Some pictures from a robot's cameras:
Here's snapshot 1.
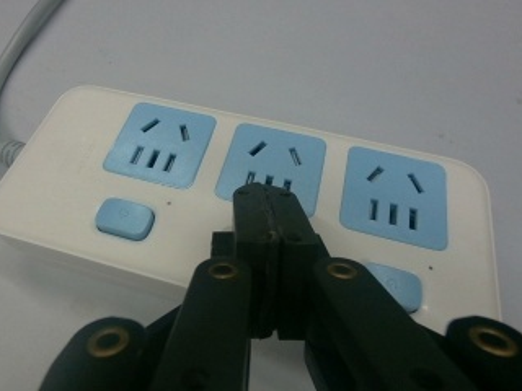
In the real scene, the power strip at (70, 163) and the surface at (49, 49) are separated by 4.6 inches, point to point.
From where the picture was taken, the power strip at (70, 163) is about 4.8 inches away.
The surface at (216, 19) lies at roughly 8.5 inches from the camera.
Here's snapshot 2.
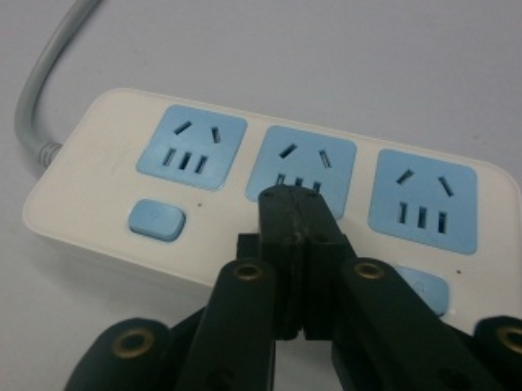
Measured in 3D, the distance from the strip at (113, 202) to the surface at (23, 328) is 2.4 inches.
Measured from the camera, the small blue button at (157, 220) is 4.6 inches away.
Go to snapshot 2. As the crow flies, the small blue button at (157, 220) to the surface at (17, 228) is 3.1 inches.
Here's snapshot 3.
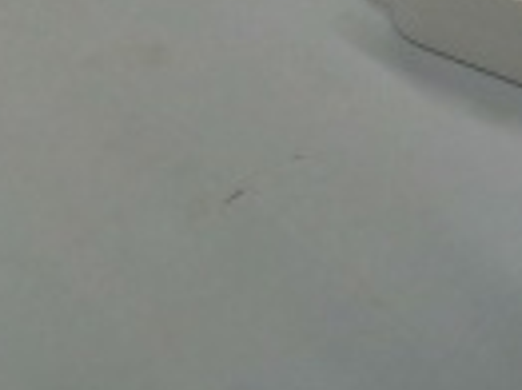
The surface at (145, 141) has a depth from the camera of 8.6 inches.
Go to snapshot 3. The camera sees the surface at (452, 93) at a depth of 9.0 inches.
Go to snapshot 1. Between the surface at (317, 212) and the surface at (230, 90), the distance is 3.8 inches.
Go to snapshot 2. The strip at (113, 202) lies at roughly 4.8 inches from the camera.
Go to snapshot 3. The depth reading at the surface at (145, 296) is 7.6 inches.
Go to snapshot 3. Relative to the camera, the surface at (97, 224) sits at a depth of 8.0 inches.
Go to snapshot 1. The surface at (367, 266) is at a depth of 4.3 inches.
